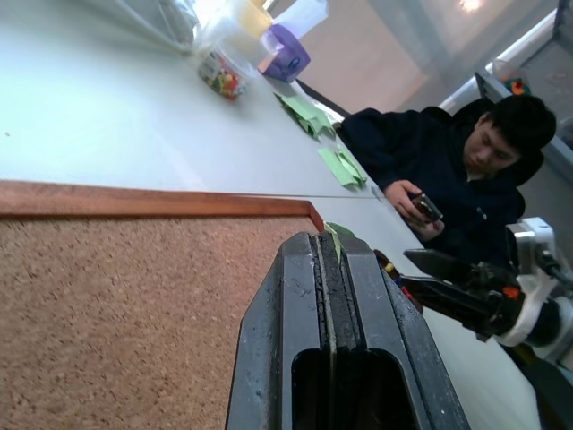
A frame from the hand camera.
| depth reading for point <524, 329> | 304 mm. |
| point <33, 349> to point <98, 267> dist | 43 mm. |
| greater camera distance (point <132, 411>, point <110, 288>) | Point <110, 288>. |
